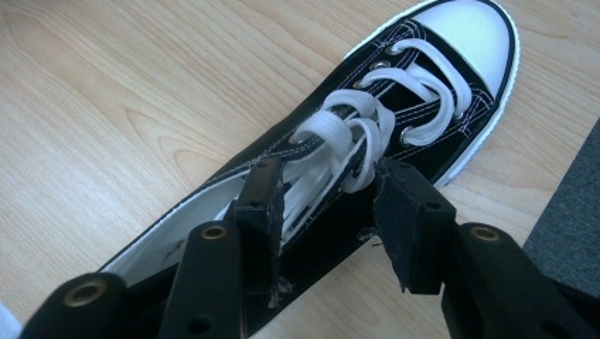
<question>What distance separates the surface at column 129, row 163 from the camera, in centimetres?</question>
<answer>about 19.4 cm</answer>
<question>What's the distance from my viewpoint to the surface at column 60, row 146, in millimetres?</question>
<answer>about 198 mm</answer>
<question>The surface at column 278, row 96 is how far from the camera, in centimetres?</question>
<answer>about 20.3 cm</answer>
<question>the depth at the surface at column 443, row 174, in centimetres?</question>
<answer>about 15.6 cm</answer>
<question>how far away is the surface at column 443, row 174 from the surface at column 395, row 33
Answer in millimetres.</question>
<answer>about 79 mm</answer>
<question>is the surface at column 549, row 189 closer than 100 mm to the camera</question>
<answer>nope</answer>
